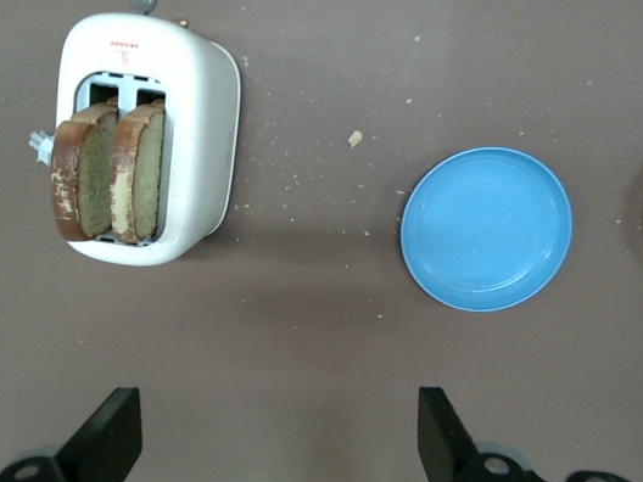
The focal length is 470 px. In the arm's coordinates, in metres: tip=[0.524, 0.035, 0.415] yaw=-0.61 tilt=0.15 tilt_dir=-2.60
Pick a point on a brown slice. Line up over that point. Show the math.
Brown slice: pixel (83, 138)
Where the gripper would land: (323, 193)
Gap right in the image ≈ -0.170 m
Gap up in the image ≈ 0.083 m
Image right, in the arm's axes = (cos(yaw), sin(yaw)) = (cos(-0.61), sin(-0.61)) = (0.820, -0.573)
Image up, in the arm's axes = (-sin(yaw), cos(yaw)) = (0.573, 0.820)
Move = gap right × image right + gap up × image up = -0.170 × (0.820, -0.573) + 0.083 × (0.573, 0.820) = (-0.092, 0.165) m
Target = tip + move = (0.524, 0.035) + (-0.092, 0.165) = (0.432, 0.200) m
Distance to move = √((-0.092)² + 0.165²) = 0.189 m
Lined up before the move (within 0.02 m)? 0.189 ≥ 0.02, so no
